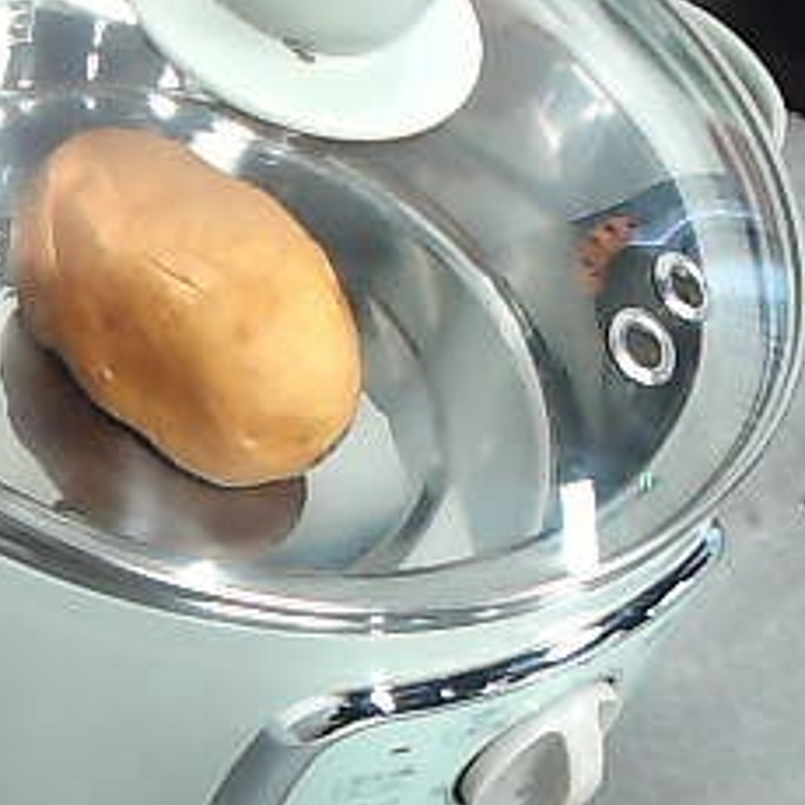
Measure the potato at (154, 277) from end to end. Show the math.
Actual size ≈ 8.9 cm
Endpoints: (31, 186), (348, 423)
Size in the image = sqrt((348 - 31)^2 + (423 - 186)^2) = 396 px
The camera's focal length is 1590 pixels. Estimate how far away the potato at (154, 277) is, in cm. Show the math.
Distance = focal length * actual size / size in the image = 1590 * 8.9 / 396 = 35.7 cm
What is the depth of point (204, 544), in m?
0.398
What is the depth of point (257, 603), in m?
0.264
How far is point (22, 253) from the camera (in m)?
0.368
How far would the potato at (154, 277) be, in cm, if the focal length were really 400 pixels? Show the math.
Distance = focal length * actual size / size in the image = 400 * 8.9 / 396 = 9.0 cm
